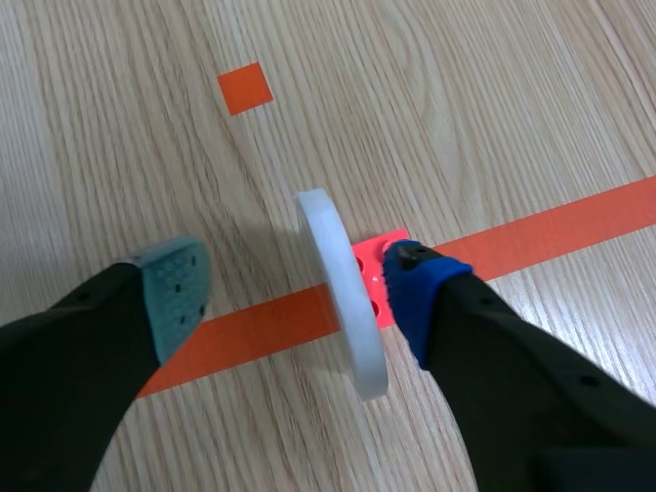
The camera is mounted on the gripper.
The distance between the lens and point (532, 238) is 170 millimeters.
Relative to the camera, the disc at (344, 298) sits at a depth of 91 millimeters.
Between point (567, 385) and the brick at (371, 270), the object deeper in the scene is the brick at (371, 270).
